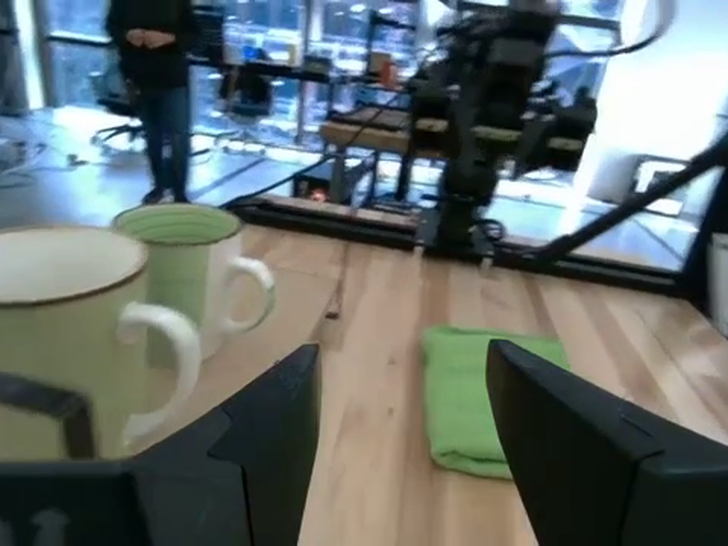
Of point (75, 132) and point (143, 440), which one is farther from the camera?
point (75, 132)

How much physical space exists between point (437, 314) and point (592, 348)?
18.5cm

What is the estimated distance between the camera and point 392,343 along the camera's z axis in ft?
1.740

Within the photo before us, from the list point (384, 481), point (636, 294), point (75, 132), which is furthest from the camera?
point (75, 132)

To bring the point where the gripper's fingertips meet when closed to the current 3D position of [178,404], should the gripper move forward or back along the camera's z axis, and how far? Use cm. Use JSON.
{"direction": "forward", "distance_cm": 14.0}

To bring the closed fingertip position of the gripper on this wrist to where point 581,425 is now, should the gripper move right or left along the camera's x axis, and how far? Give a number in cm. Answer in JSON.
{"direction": "right", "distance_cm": 2.2}

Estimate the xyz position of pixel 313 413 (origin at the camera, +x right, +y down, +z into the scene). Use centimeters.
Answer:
(-1.0, 2.7, 9.4)

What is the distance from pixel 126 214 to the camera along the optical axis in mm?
348

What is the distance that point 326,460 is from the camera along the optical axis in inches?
14.37

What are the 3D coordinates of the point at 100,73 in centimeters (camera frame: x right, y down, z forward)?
(-239.6, -181.5, 441.7)

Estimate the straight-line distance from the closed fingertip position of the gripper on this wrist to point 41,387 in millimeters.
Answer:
100

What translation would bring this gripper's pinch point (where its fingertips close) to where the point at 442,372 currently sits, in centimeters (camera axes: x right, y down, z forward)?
(6.4, 7.3, 35.1)

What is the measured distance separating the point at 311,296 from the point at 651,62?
14.998ft

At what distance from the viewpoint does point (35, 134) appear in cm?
425.1

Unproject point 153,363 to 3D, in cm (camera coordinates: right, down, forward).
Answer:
(-11.2, 4.8, 26.0)

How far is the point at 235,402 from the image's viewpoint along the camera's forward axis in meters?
0.076

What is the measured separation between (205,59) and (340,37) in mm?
1073

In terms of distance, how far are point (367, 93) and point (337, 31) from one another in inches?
50.45

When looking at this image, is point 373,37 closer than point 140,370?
No

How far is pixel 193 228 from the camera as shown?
1.214 ft

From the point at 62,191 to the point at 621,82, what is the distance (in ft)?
14.382

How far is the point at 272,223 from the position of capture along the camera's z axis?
2.708ft

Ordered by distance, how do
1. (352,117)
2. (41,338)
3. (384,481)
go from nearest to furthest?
1. (41,338)
2. (384,481)
3. (352,117)

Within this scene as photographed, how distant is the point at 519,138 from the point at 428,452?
331mm

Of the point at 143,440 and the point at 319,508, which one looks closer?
the point at 143,440

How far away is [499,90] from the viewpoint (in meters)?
0.518

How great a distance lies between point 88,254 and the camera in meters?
0.264
